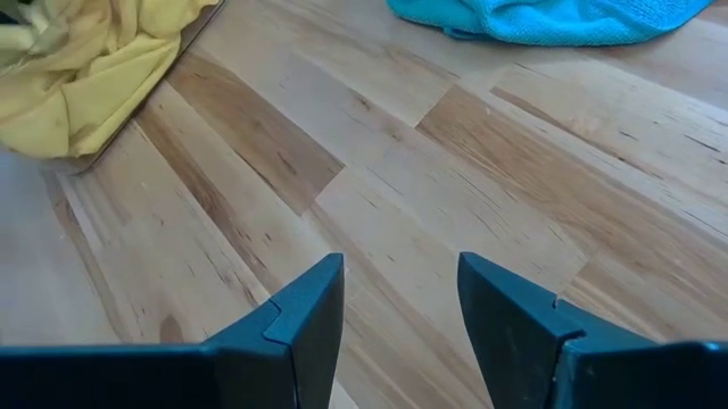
Which way must the yellow towel at pixel x=74, y=90 move to reach the teal-blue microfiber towel at pixel x=524, y=22, left or right? -> Right
In the frame, which way do you look from the teal-blue microfiber towel at pixel x=524, y=22 to find the yellow towel at pixel x=74, y=90: down or up? -> Down
Can you tell me whether moving the gripper 4.5 inches forward would leave its fingertips short of the yellow towel at pixel x=74, y=90? -> Yes
